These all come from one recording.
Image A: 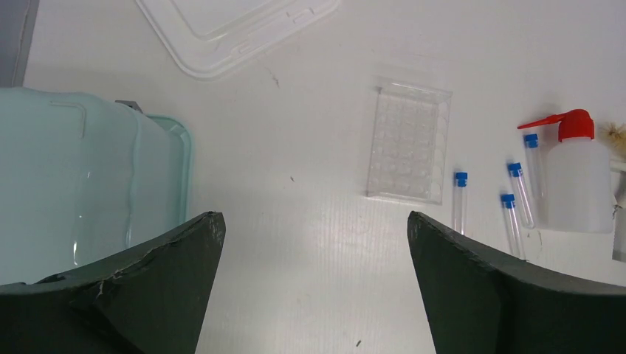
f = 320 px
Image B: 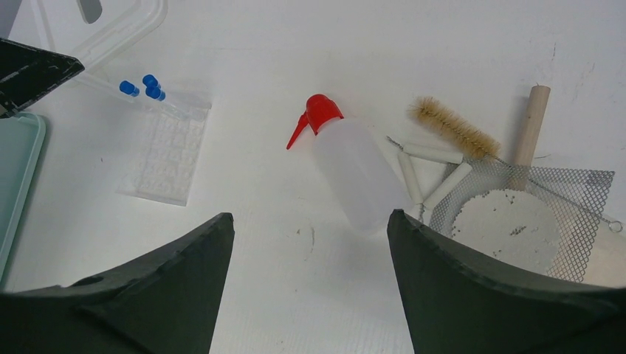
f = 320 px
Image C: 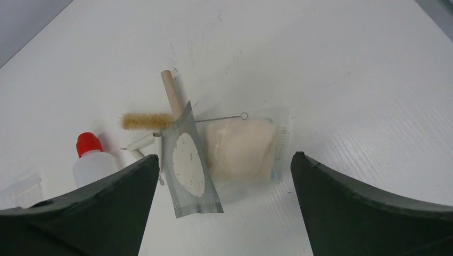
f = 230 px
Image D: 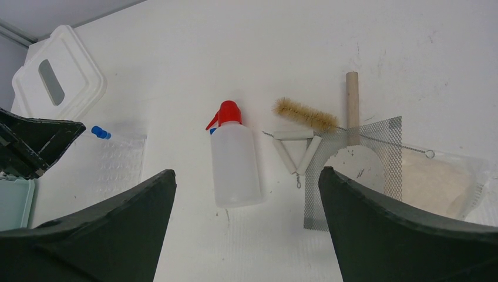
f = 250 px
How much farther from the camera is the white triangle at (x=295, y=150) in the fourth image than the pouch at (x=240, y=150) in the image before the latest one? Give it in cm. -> 6.6 cm
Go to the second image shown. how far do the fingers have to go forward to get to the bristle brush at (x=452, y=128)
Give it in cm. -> 15.1 cm
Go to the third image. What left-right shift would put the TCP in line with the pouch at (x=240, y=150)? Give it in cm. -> Right 1.8 cm
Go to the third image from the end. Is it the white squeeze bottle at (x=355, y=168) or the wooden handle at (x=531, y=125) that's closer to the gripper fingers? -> The white squeeze bottle
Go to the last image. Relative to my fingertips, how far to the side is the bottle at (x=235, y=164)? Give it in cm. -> Left 1.7 cm
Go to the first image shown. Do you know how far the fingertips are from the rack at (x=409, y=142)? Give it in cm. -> 27.0 cm
